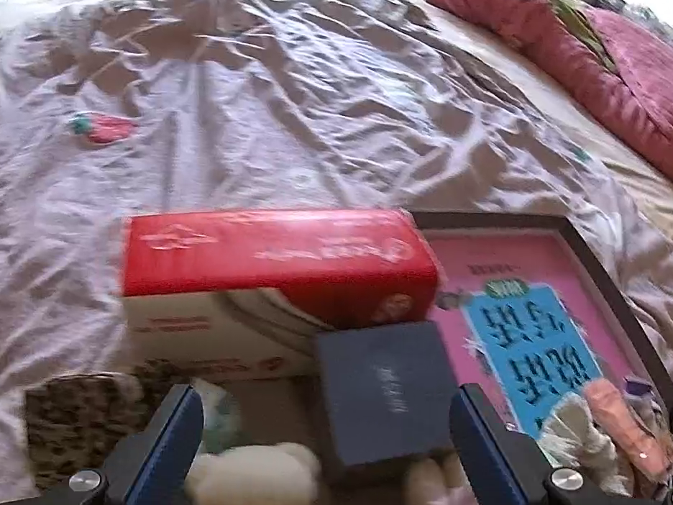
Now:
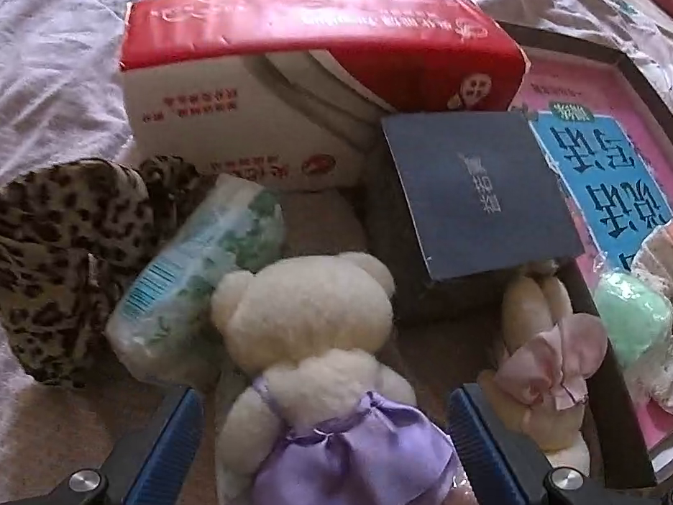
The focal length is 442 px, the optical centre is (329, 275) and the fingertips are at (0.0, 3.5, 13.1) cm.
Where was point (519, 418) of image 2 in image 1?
out of view
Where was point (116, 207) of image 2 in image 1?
[119, 406]
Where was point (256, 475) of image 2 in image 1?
out of view
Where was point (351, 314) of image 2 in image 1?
[281, 490]
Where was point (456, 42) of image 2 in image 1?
[378, 271]
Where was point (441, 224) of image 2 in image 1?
[354, 424]
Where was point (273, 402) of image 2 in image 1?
out of view
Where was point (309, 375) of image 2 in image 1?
out of view
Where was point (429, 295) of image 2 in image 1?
[347, 473]
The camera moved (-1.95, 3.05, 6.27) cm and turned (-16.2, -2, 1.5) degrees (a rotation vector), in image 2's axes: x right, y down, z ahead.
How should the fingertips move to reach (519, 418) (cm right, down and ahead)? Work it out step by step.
Match in image 1: out of view, so can't triangulate
Estimated depth ≈ 15.4 cm
Right of the camera ≈ 7.4 cm
Down from the camera ≈ 5.5 cm
Offset = (right, down, depth) - fingertips = (7.4, 5.5, 15.4) - (0.0, 3.5, 13.1) = (7.4, 2.0, 2.3) cm
Between the fingers? no
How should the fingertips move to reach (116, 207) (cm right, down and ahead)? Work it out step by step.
Match in image 1: (119, 406)
Lens distortion: too large to triangulate
Estimated depth ≈ 12.5 cm
Right of the camera ≈ -6.6 cm
Down from the camera ≈ -2.1 cm
Offset = (right, down, depth) - fingertips = (-6.6, -2.1, 12.5) - (0.0, 3.5, 13.1) = (-6.6, -5.6, -0.6) cm
Between the fingers? no
